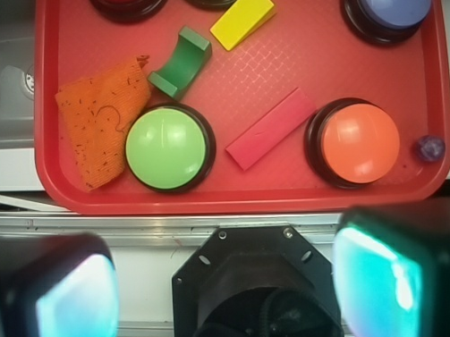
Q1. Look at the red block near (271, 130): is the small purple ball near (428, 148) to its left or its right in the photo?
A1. Right

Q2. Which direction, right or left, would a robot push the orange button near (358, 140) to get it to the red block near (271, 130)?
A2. Left

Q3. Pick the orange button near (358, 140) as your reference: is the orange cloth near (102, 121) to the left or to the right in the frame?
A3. Left

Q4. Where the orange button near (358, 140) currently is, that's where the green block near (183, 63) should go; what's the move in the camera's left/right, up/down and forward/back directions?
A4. 157 mm right / 74 mm down / 22 mm back

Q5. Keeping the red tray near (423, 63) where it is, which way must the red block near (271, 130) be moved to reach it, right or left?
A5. Right

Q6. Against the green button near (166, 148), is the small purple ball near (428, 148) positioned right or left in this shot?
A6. Right

